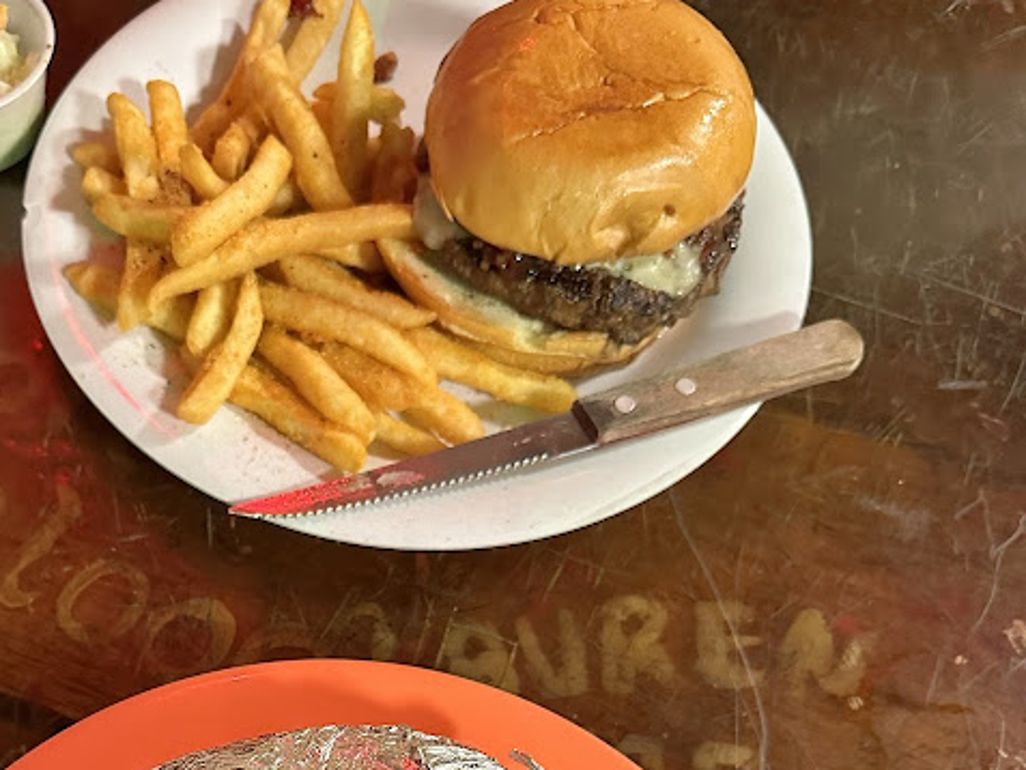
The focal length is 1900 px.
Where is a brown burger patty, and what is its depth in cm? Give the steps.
Pixel: (592, 284)
Edge pixels: (444, 267), (719, 280)
Size in pixels = √((719 − 444)² + (280 − 267)²) = 275 px
True size ≈ 8.5 cm
Distance = focal length × true size ÷ size in pixels = 1900 × 8.5 ÷ 275 = 58.7 cm
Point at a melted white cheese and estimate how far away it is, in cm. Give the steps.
Pixel: (633, 267)
Edge pixels: (414, 214), (697, 278)
Size in pixels = √((697 − 414)² + (278 − 214)²) = 290 px
True size ≈ 9.0 cm
Distance = focal length × true size ÷ size in pixels = 1900 × 9.0 ÷ 290 = 59.0 cm
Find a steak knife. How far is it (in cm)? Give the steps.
Pixel: (599, 422)
Edge pixels: (233, 512), (861, 340)
Size in pixels = √((861 − 233)² + (512 − 340)²) = 651 px
True size ≈ 20.1 cm
Distance = focal length × true size ÷ size in pixels = 1900 × 20.1 ÷ 651 = 58.7 cm
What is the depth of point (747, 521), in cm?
61.5
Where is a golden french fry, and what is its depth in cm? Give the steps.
Pixel: (287, 244)
Edge pixels: (153, 289), (411, 209)
Size in pixels = √((411 − 153)² + (289 − 209)²) = 270 px
True size ≈ 8.2 cm
Distance = focal length × true size ÷ size in pixels = 1900 × 8.2 ÷ 270 = 57.7 cm
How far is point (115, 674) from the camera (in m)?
0.59
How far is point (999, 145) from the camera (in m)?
0.68
